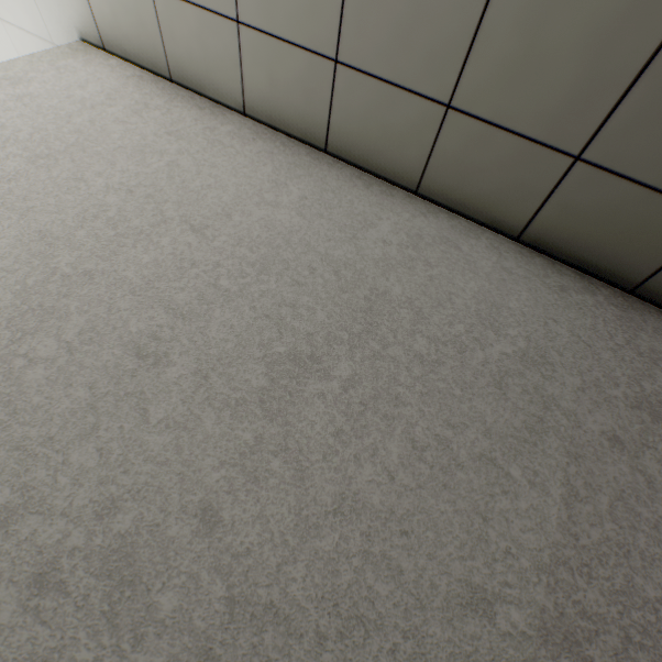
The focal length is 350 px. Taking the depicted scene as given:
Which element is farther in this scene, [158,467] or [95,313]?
[95,313]

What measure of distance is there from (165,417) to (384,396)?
63 centimetres

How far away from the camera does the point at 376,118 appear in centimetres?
150

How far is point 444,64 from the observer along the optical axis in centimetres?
124

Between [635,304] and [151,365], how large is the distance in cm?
185

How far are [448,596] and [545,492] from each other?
1.32 feet

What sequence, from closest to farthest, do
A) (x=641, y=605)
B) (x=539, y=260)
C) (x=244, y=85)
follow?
(x=641, y=605) → (x=539, y=260) → (x=244, y=85)

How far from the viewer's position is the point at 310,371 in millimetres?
1100

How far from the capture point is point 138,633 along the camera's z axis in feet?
2.41

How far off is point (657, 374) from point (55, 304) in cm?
206

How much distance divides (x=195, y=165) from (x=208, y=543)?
58.4 inches

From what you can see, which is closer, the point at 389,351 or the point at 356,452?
the point at 356,452

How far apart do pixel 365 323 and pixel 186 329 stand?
59 centimetres

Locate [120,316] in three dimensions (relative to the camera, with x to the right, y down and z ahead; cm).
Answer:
(-67, -5, 112)

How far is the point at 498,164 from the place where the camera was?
1.38m

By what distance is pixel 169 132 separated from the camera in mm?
1686

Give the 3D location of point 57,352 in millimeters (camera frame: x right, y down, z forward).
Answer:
(-795, 62, 1031)

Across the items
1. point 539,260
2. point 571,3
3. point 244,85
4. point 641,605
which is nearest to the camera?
point 641,605

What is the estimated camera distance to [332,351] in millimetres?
1148

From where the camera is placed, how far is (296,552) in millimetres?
842

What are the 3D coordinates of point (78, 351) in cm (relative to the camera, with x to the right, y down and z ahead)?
(-74, 6, 104)

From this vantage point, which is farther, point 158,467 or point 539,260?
point 539,260

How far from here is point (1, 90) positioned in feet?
5.57
